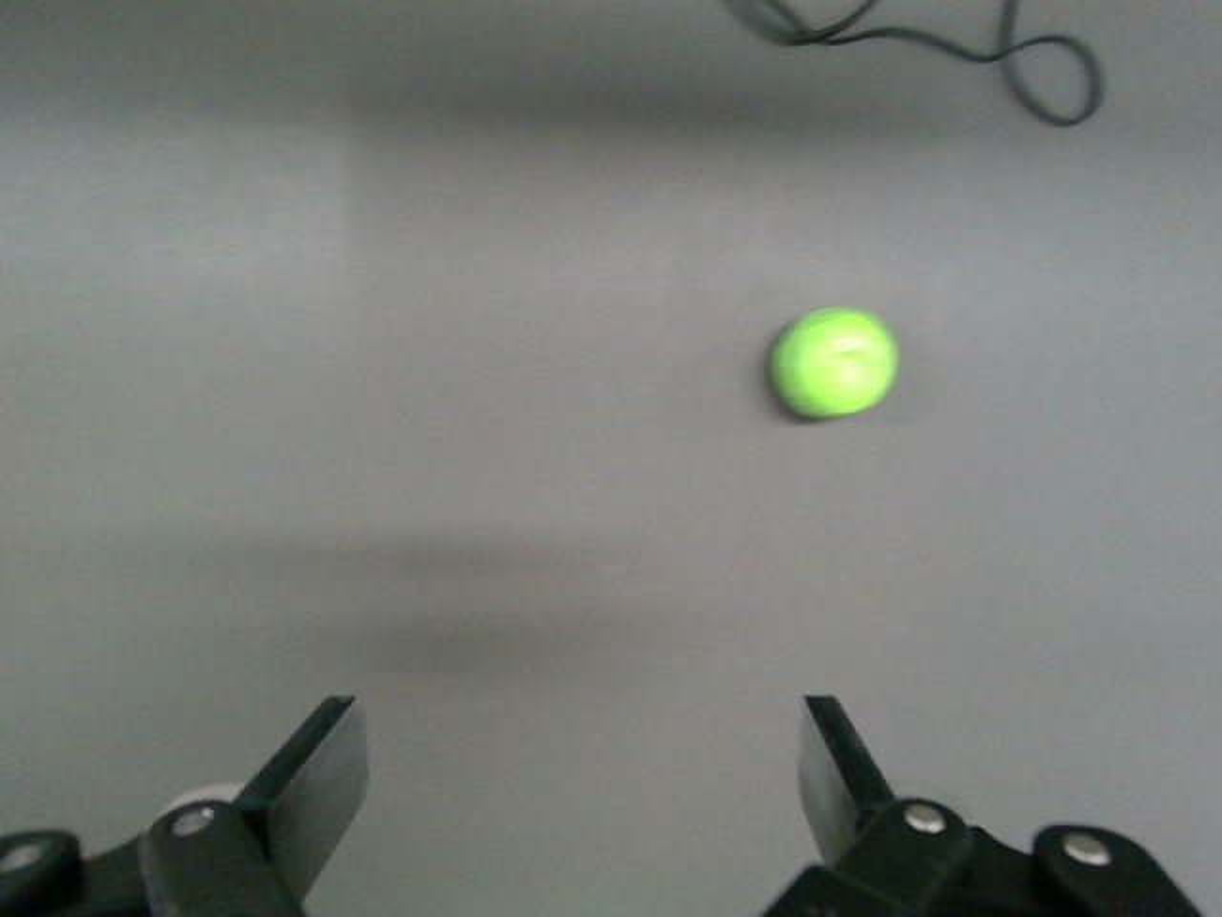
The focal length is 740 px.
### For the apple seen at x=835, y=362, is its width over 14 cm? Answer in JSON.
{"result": false}

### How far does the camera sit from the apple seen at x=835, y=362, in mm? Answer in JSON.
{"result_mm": 461}

